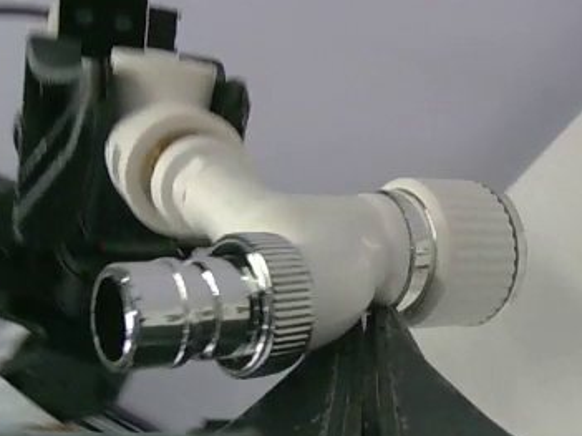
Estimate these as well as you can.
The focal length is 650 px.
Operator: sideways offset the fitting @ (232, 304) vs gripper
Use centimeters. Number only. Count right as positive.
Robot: -2.2
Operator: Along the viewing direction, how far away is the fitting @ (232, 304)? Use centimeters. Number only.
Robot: 10.7
